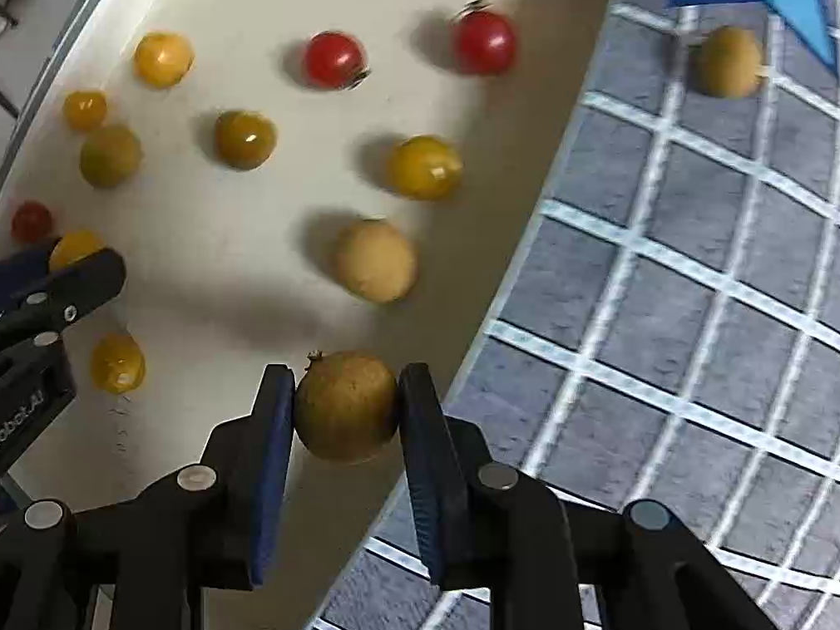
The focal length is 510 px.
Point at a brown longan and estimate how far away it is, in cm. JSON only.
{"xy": [346, 405], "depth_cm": 10.7}
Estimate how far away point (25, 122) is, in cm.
19.6
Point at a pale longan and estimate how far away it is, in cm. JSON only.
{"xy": [375, 261], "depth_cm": 14.7}
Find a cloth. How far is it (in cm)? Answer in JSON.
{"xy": [730, 268], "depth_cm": 13.4}
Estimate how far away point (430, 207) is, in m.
0.164
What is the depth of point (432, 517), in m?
0.073
